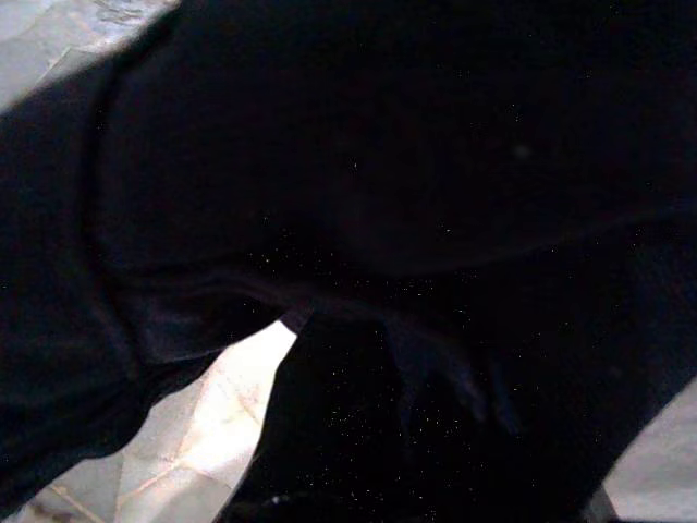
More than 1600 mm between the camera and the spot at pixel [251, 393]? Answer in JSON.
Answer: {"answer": false}
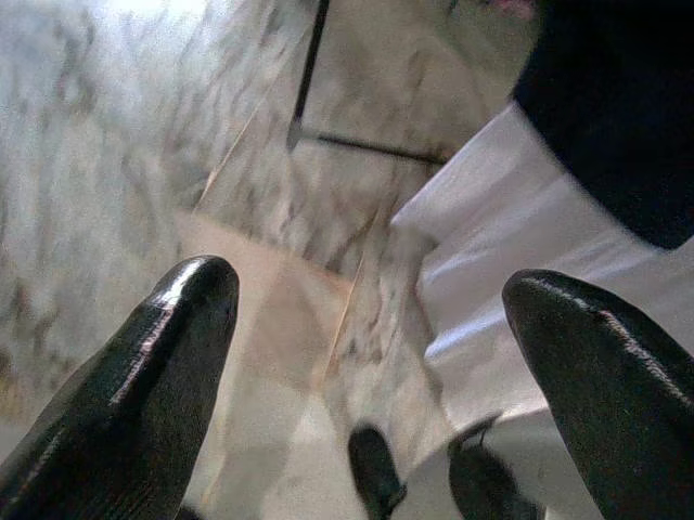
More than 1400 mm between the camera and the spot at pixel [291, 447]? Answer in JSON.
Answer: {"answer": false}
